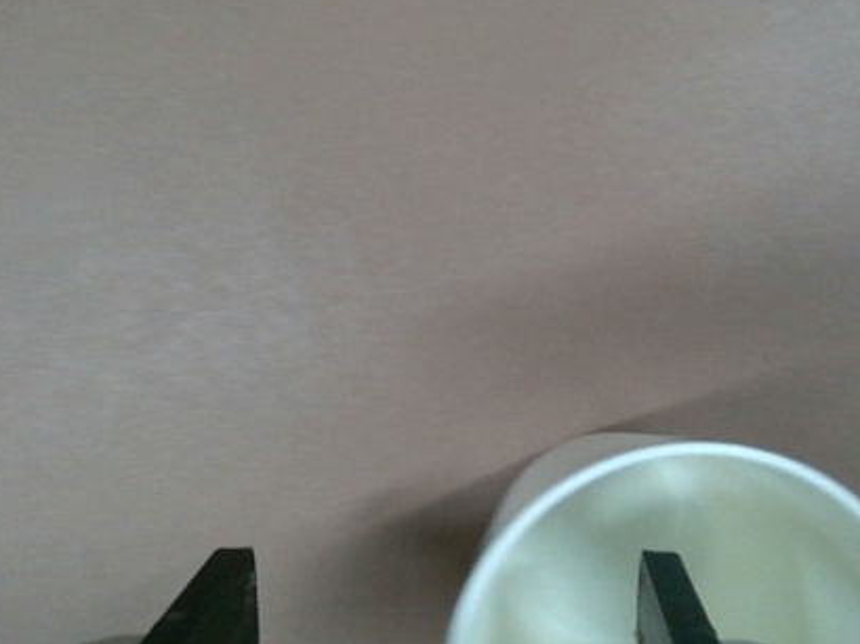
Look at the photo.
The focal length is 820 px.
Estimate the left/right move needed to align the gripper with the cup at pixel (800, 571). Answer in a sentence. For the fingers to line up with the cup at pixel (800, 571), the hand should shift 7.9 cm right.
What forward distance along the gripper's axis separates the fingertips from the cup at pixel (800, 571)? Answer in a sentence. The forward distance from the fingertips along the gripper's pointing direction to the cup at pixel (800, 571) is 2.0 cm.
